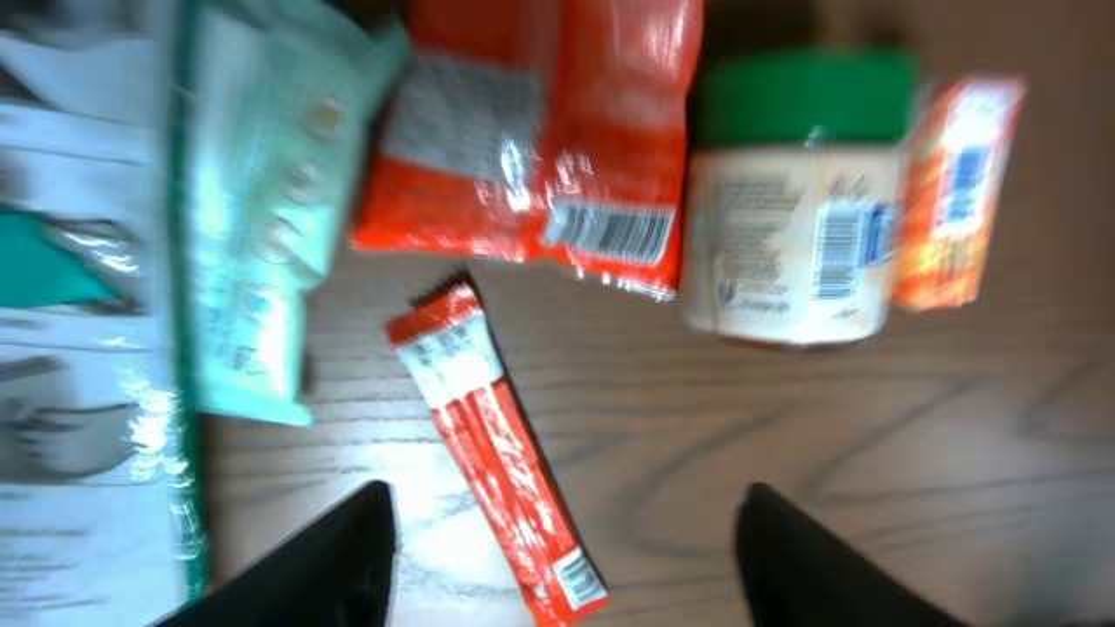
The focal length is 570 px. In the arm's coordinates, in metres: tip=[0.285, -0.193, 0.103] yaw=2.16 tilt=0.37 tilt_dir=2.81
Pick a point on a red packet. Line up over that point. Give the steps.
Red packet: pixel (443, 342)
Going straight down, the gripper lands at: (465, 342)
Error right in the picture: about -0.007 m
Error up in the picture: about 0.000 m
Picture right, in the arm's axes = (cos(yaw), sin(yaw)) = (cos(2.16), sin(2.16)) = (-0.556, 0.831)
Picture up, in the arm's axes = (-sin(yaw), cos(yaw)) = (-0.831, -0.556)
Move = error right * picture right + error up * picture up = -0.007 * (-0.556, 0.831) + 0.000 * (-0.831, -0.556) = (0.004, -0.006) m
New position = tip + move = (0.285, -0.193) + (0.004, -0.006) = (0.289, -0.199) m
Distance to move = sqrt(0.004^2 + (-0.006)^2) = 0.007 m
Lined up already (within 0.02 m)? 0.007 < 0.02, so yes
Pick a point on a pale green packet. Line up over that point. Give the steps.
Pale green packet: pixel (297, 72)
Going straight down, the gripper lands at: (465, 342)
Error right in the picture: about -0.045 m
Error up in the picture: about 0.082 m
Picture right, in the arm's axes = (cos(yaw), sin(yaw)) = (cos(2.16), sin(2.16)) = (-0.556, 0.831)
Picture up, in the arm's axes = (-sin(yaw), cos(yaw)) = (-0.831, -0.556)
Move = error right * picture right + error up * picture up = -0.045 * (-0.556, 0.831) + 0.082 * (-0.831, -0.556) = (-0.043, -0.083) m
New position = tip + move = (0.285, -0.193) + (-0.043, -0.083) = (0.242, -0.276) m
Distance to move = sqrt((-0.043)^2 + (-0.083)^2) = 0.093 m
Lined up already (within 0.02 m)? 0.093 >= 0.02, so no
